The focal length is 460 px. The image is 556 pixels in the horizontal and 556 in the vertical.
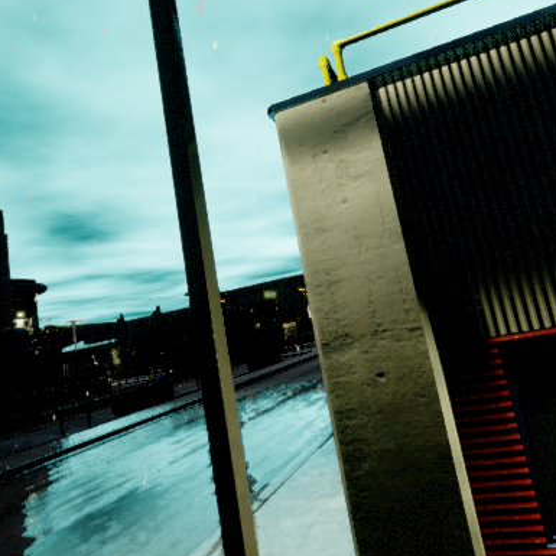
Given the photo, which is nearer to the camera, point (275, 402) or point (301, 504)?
point (301, 504)

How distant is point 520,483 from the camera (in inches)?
142

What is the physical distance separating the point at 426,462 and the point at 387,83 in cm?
327

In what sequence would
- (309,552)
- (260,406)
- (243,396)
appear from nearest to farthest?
(309,552), (260,406), (243,396)

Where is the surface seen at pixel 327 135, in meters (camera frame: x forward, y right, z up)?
(4.11, 0.46, 1.33)

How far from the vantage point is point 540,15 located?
3360 millimetres

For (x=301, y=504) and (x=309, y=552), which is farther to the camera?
(x=301, y=504)

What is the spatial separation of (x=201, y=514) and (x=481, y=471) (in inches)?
279

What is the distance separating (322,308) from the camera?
4.08m

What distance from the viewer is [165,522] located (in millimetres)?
9471

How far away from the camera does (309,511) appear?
7.66 m

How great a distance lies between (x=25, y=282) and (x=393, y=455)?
213 feet

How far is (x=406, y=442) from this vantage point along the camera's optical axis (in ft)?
12.4

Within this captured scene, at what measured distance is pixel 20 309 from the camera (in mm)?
59297

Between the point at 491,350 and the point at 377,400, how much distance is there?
3.34 ft

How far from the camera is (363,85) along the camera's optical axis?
3.99m

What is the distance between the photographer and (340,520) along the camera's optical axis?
7.08 meters

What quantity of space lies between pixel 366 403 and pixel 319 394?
18.1m

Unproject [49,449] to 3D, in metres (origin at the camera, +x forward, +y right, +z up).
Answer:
(19.74, -8.91, -6.66)

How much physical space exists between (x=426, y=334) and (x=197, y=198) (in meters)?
2.17

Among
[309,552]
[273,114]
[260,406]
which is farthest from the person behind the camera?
[260,406]

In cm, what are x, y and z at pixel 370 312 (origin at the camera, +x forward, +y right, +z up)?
(391, 80, -28)

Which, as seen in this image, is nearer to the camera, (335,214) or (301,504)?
(335,214)
